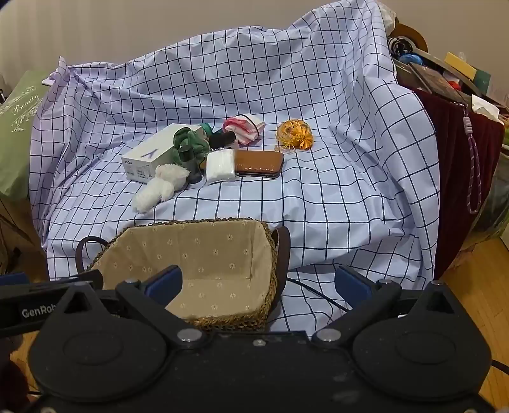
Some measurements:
<question>If a person has spotted the brown wallet, is looking rightward in the picture the right advice for finding the white fluffy toy?</question>
<answer>No.</answer>
<question>If the hand sits mid-frame, which side of it, left or right, has more room to spare because of the white fluffy toy?</question>
<answer>Right.</answer>
